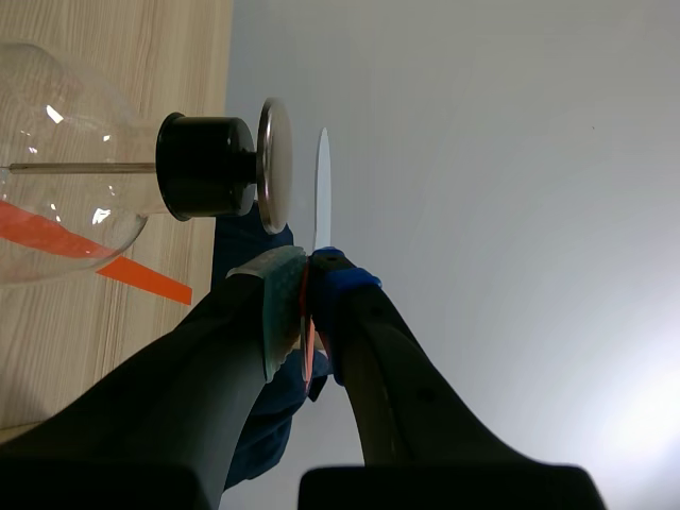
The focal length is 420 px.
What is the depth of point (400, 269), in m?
1.003
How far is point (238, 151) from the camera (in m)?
0.138
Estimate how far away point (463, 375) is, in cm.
118.9
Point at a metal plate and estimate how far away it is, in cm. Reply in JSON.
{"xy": [274, 142], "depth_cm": 13.5}
